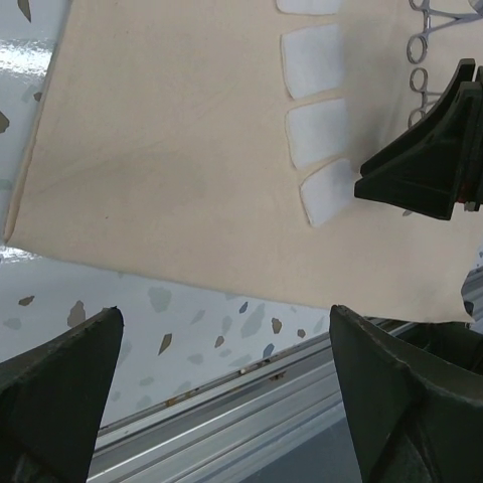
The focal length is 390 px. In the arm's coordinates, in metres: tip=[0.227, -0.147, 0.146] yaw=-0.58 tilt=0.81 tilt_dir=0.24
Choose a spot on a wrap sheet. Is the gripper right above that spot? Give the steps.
Wrap sheet: at (159, 173)
Where the gripper would land: (113, 235)
Gap right in the picture ≈ 0.034 m
Gap up in the picture ≈ 0.036 m
Picture right, in the arm's axes = (cos(yaw), sin(yaw)) = (cos(-0.58), sin(-0.58)) = (0.836, -0.548)
Picture up, in the arm's axes = (-sin(yaw), cos(yaw)) = (0.548, 0.836)
Move = gap right * picture right + gap up * picture up = 0.034 * (0.836, -0.548) + 0.036 * (0.548, 0.836) = (0.048, 0.011) m
Target = tip + move = (0.227, -0.147) + (0.048, 0.011) = (0.275, -0.136) m
Distance to move = sqrt(0.048^2 + 0.011^2) = 0.049 m
Lined up (within 0.02 m)? 0.049 >= 0.02, so no
